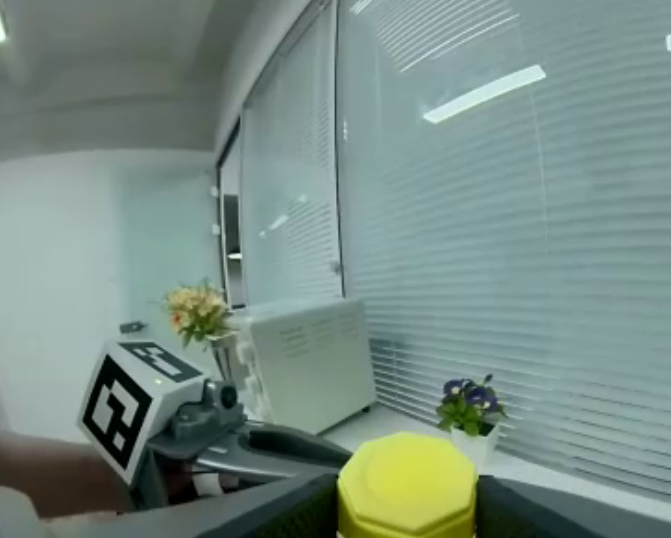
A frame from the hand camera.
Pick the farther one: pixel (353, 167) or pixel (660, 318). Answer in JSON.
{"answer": "pixel (353, 167)"}
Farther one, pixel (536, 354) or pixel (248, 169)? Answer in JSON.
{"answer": "pixel (248, 169)"}
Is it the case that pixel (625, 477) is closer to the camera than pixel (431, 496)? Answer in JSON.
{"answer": false}
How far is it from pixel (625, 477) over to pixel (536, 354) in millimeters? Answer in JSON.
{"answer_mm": 249}
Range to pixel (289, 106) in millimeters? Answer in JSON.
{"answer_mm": 1175}
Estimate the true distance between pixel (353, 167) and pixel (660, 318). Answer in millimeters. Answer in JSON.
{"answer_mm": 738}
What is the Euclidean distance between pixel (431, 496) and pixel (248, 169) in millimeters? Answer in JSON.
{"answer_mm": 1802}
